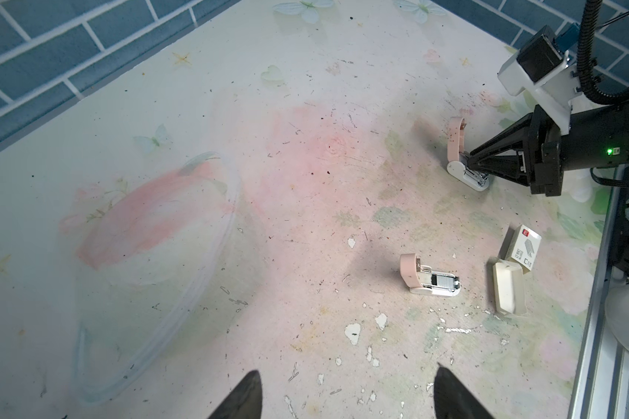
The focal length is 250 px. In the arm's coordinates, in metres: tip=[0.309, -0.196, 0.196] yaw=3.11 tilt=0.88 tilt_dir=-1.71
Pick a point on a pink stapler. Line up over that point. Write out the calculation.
Pink stapler: at (455, 143)
Spot straight below the gripper: (322, 360)
Error right in the picture ≈ 0.170 m
Error up in the picture ≈ 0.247 m
Picture right, in the arm's axes = (cos(yaw), sin(yaw)) = (cos(3.11), sin(3.11)) = (-1.000, 0.032)
Picture up, in the arm's axes = (-sin(yaw), cos(yaw)) = (-0.032, -1.000)
Move = error right * picture right + error up * picture up = 0.170 * (-1.000, 0.032) + 0.247 * (-0.032, -1.000) = (-0.178, -0.242) m
Goal = tip + move = (0.309, -0.196) + (-0.178, -0.242) = (0.131, -0.438) m
Length of the move = sqrt((-0.178)^2 + (-0.242)^2) = 0.300 m
Lined up to begin with (within 0.02 m)? 0.300 >= 0.02, so no
